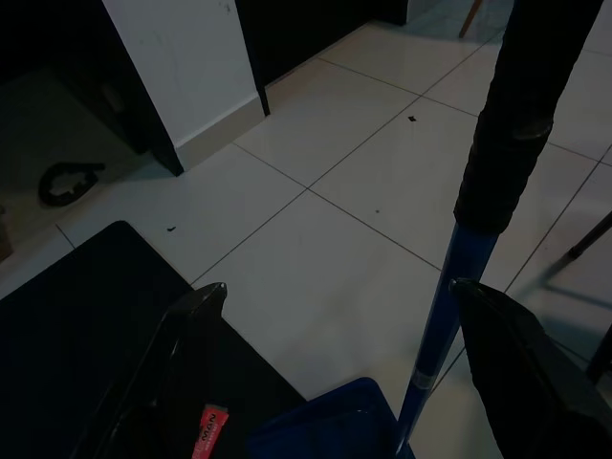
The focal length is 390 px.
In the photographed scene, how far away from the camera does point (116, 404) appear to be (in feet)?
0.210

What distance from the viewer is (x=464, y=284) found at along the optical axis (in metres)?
0.101

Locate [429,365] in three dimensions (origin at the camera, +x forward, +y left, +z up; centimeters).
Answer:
(15.6, -4.9, -5.7)

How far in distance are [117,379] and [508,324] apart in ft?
0.246

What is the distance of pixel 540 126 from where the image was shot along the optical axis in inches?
2.95

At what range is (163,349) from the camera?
0.074 m

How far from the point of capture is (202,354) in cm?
8.9

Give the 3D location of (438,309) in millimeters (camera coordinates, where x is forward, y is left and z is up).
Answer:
(130, -43, -28)

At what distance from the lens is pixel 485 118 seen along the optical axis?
0.264 feet

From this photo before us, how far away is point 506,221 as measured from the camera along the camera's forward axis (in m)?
0.099

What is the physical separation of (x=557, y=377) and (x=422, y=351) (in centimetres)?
9.1

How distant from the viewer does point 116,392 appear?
0.066 metres

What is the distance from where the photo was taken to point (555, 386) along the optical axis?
6.5cm

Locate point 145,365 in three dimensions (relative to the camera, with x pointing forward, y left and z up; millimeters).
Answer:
(70, 30, -25)
